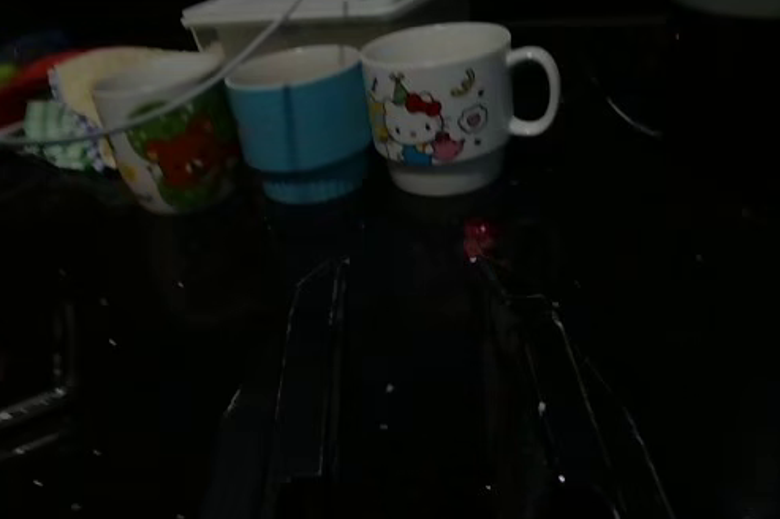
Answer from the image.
ok so the cartoon mug at <446, 106> and the white lidded box at <329, 0>, which one is further away from the camera in this shot
Answer in a sentence. Answer: Given the cartoon mug at <446, 106> and the white lidded box at <329, 0>, the farther one from the lens is the white lidded box.
Is the breadth of the blue cup at <304, 122> smaller than 50 millimetres? Answer: No.
How far apart, point to point, are the strawberry cup at <165, 143> and the white lidded box at <329, 0>? Answer in a sentence. Answer: In the real scene, the strawberry cup at <165, 143> and the white lidded box at <329, 0> are separated by 144 millimetres, point to point.
